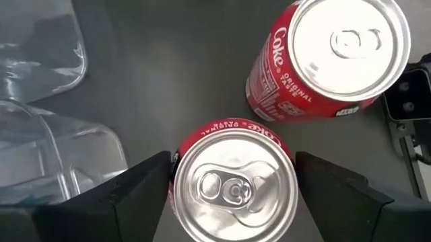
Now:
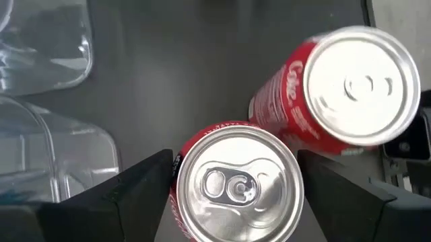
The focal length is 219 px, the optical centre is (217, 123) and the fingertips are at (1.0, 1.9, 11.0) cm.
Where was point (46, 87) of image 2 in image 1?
[47, 93]
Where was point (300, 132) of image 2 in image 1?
[292, 98]
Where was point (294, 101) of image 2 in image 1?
[282, 67]
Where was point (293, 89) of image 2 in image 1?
[279, 56]
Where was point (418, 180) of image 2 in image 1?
[426, 137]
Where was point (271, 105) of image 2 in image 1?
[262, 77]
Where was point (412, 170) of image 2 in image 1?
[419, 129]
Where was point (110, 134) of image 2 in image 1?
[114, 132]
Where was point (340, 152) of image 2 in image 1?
[335, 113]
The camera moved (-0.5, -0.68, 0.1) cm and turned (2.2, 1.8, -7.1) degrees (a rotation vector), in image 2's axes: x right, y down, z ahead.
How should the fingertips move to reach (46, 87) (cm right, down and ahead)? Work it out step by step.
Match in image 1: (47, 93)
Lens distortion: small
Without the rotation = (47, 93) rotated by (-2.2, -1.8, 7.1) degrees = (42, 79)
Shift in y = 79 − 87 = -8 px, too small to triangulate
Depth by eye ≈ 19.6 cm
Right of the camera ≈ -15.6 cm
Down from the camera ≈ -3.2 cm
From the fingertips = (right, down, depth) − fingertips = (-15.6, -3.2, 19.6) − (1.0, 1.9, 11.0) = (-16.6, -5.1, 8.6) cm
Is that point where the fingertips would close? no
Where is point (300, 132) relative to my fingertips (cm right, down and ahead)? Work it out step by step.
Match in image 1: (292, 98)
Lens distortion: small
Without the rotation = (292, 98) rotated by (-2.2, -1.8, 7.1) degrees = (286, 116)
Shift in y = 116 − 132 = -16 px
Pixels from centre = 116 − 123 = -7 px
Depth = (focal length × move down − pixels from centre × move ahead) ÷ shift = (219 × (-0.68) − (-7) × 0.1) ÷ (-16) = (-148.92 − (-0.7)) ÷ (-16) = -148.22 ÷ (-16) = 9.3 cm
Right of the camera = (x − centre x) × depth ÷ focal length = (300 − 217) × 9.3 ÷ 219 = 3.5 cm
Down from the camera = (y − centre y) × depth ÷ focal length = (132 − 123) × 9.3 ÷ 219 = 0.4 cm
From the fingertips = (right, down, depth) − fingertips = (3.5, 0.4, 9.3) − (1.0, 1.9, 11.0) = (2.5, -1.5, -1.7) cm
Is that point where the fingertips would close? no
